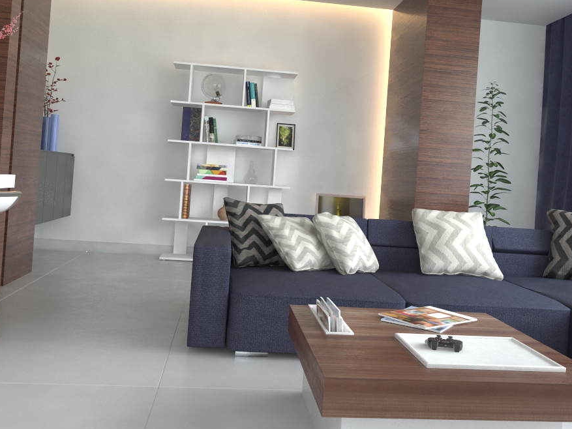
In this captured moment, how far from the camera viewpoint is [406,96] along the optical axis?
4968 mm

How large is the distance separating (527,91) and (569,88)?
0.48m

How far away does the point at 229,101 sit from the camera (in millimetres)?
5564

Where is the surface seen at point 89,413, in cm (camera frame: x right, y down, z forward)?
(-66, 66, 199)

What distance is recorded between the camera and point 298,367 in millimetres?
2596

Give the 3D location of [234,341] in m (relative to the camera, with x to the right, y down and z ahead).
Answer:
(-0.23, 0.57, 2.65)

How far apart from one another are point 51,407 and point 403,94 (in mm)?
3953

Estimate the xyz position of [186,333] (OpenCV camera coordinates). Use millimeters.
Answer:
(-510, 606, 3007)

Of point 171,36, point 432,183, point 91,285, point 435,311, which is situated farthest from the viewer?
point 171,36

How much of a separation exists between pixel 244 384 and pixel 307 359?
0.68m

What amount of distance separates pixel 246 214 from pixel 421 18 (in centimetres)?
251

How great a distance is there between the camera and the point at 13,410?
198 cm

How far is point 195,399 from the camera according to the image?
2161 mm

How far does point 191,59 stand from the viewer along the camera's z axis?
5.49 meters

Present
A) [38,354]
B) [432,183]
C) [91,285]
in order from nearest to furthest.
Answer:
1. [38,354]
2. [91,285]
3. [432,183]

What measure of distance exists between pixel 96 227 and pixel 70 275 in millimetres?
1267

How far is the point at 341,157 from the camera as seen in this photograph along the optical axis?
572cm

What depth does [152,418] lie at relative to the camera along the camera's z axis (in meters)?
1.98

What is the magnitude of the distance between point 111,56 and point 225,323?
3.66m

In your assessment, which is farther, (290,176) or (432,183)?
(290,176)

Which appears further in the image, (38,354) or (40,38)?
(40,38)

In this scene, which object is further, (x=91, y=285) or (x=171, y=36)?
(x=171, y=36)

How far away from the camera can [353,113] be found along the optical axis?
224 inches
